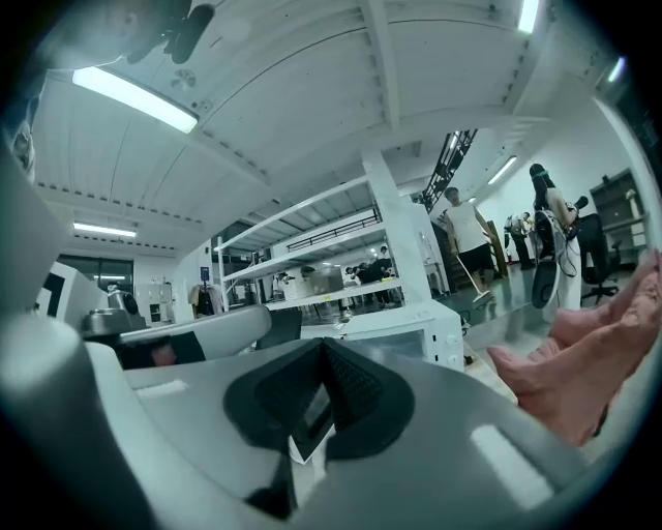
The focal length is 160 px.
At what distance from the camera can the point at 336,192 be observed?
1.254 metres

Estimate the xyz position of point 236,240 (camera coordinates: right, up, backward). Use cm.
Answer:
(-111.4, 26.5, -172.0)

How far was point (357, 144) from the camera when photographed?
5.813ft

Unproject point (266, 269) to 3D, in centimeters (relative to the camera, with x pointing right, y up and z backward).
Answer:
(-71.4, -8.1, -171.9)

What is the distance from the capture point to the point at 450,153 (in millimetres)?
3048

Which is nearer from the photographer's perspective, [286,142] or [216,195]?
[286,142]

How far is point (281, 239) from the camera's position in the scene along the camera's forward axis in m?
2.139

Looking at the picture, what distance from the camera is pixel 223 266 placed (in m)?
1.853

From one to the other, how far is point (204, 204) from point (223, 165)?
121.0cm

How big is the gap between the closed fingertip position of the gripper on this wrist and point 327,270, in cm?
140.6

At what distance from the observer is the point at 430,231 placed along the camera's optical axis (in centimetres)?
311.4

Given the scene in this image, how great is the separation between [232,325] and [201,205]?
329.4cm

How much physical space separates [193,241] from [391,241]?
4236 mm

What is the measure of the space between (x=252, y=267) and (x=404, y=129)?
8.147ft

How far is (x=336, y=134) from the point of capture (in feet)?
5.565

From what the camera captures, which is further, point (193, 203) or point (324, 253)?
point (193, 203)

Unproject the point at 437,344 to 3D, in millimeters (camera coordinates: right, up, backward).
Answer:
(387, -291, -454)

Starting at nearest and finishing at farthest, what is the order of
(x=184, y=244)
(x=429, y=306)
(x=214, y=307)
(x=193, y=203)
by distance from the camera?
(x=429, y=306) → (x=193, y=203) → (x=184, y=244) → (x=214, y=307)

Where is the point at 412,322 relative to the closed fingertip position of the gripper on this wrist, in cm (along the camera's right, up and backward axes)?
(30.3, -15.9, -38.8)

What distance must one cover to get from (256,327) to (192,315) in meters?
4.968

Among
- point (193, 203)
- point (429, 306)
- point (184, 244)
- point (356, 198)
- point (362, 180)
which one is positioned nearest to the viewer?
point (429, 306)

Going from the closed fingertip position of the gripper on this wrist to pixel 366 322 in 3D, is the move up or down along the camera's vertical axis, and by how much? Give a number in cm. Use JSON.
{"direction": "down", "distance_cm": 21.0}

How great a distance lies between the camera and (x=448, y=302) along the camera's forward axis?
7.874 ft

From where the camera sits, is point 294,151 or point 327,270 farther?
point 294,151

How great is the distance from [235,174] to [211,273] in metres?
3.986

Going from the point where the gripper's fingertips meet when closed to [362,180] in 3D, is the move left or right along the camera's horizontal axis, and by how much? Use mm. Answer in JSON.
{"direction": "right", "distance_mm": 282}

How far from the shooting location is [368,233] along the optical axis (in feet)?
3.714
